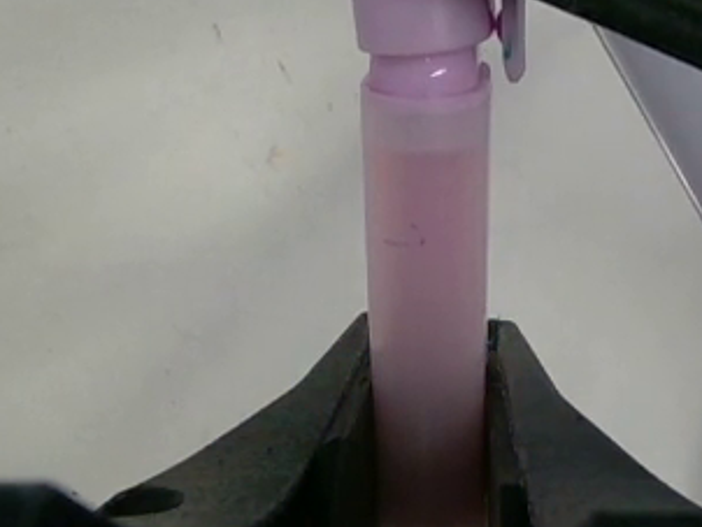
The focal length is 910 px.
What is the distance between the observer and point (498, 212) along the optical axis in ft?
1.680

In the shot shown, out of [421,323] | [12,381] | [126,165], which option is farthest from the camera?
[126,165]

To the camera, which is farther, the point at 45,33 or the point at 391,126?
the point at 45,33

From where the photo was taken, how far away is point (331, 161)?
1.476 feet

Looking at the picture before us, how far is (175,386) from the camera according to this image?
1.224ft

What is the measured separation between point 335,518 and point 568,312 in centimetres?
46.2

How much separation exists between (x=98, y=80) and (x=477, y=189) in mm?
316

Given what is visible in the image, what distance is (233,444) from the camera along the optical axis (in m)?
0.094

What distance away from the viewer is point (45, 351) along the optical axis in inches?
13.69

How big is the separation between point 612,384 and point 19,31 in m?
0.365

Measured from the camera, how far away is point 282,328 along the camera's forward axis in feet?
1.341

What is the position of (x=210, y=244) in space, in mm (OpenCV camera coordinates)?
(-58, -8, 399)

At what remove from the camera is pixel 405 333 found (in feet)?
0.354

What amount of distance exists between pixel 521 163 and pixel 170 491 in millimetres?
477

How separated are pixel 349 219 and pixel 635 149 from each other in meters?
0.267

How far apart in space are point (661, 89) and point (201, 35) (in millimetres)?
396

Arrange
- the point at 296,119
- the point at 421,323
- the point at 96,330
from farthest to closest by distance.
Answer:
the point at 296,119
the point at 96,330
the point at 421,323

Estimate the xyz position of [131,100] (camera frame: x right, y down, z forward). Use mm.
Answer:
(-91, -69, 395)

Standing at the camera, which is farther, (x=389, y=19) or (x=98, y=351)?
(x=98, y=351)

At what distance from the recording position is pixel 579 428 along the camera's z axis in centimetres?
9.5

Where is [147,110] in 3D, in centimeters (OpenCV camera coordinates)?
(-8.5, -6.5, 39.9)

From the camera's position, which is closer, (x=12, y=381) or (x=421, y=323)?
(x=421, y=323)

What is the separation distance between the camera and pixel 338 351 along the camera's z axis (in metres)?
0.126
